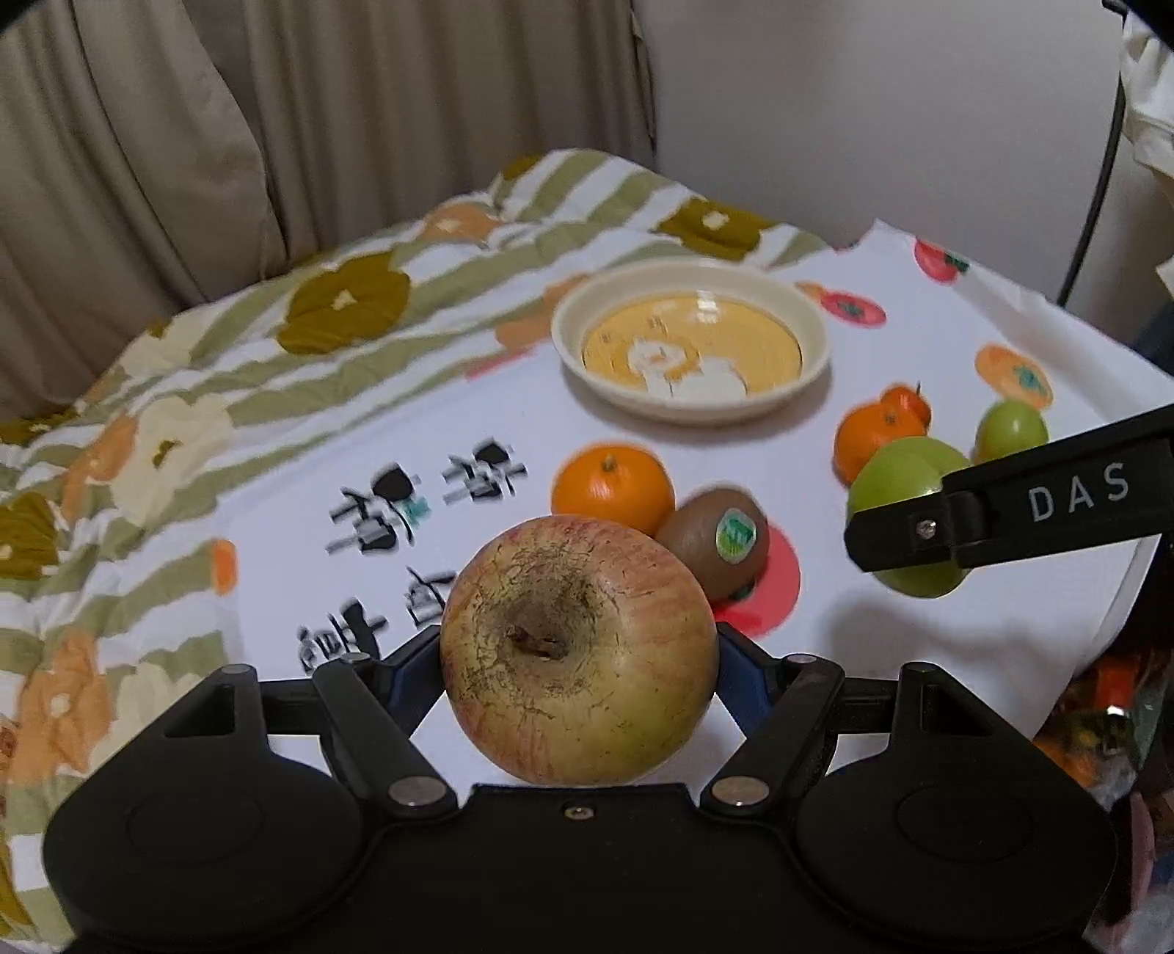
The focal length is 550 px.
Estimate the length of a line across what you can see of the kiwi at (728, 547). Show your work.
Physical span: about 5.2 cm
Edge pixels: (687, 499), (757, 580)
Span in the image = sqrt((757 - 687)^2 + (580 - 499)^2) = 107 px
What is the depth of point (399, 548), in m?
0.307
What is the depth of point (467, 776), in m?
0.218
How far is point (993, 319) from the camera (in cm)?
39.2
